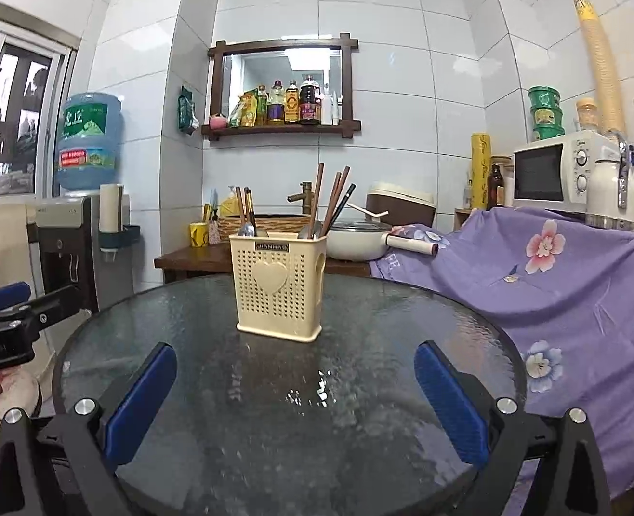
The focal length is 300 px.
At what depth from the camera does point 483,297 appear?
72.1 cm

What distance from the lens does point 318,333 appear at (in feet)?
1.530

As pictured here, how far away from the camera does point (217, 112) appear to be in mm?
1320

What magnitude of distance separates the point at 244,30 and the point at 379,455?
5.959 feet

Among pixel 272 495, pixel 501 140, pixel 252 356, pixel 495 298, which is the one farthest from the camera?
pixel 501 140

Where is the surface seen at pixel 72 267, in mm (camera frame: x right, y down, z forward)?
(-899, 36, 818)

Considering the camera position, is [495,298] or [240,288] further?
[495,298]

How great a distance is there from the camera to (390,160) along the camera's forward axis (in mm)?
1361

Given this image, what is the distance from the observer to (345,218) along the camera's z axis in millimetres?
1416

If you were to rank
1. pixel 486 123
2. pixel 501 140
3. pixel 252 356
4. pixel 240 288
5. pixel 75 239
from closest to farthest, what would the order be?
pixel 252 356
pixel 240 288
pixel 75 239
pixel 501 140
pixel 486 123

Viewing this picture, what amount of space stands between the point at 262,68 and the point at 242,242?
1301 mm

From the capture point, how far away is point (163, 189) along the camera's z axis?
105.4cm

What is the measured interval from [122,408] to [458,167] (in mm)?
1585

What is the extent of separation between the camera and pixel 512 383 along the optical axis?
0.302m

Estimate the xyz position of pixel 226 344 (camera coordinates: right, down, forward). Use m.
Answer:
(-0.135, 0.131, 0.420)

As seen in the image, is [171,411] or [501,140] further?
[501,140]

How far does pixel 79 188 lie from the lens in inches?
32.82

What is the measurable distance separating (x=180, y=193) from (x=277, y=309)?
99.9 cm

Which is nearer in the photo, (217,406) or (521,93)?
(217,406)

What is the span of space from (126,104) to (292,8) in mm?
1033

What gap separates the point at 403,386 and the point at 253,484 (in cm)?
21.4

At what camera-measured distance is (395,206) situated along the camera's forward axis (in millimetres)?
1155

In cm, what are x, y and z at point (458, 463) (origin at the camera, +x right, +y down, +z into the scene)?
(13.0, 18.1, 19.5)
